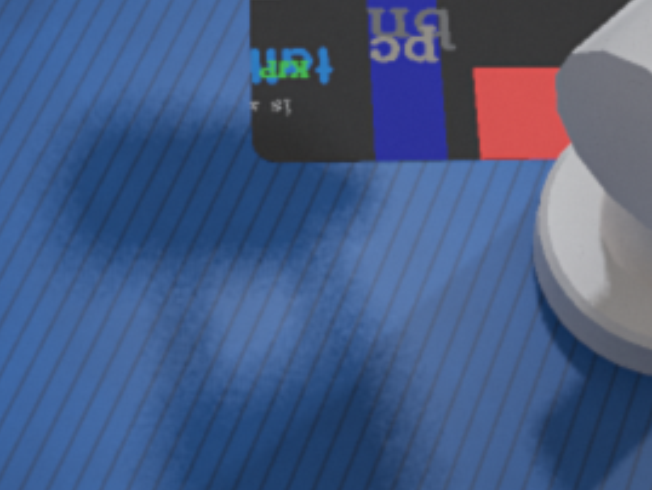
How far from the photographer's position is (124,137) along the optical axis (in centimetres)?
108.8

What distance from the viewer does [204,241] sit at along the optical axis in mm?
1059

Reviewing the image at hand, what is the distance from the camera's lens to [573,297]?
1012 millimetres

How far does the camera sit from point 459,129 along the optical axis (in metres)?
1.095
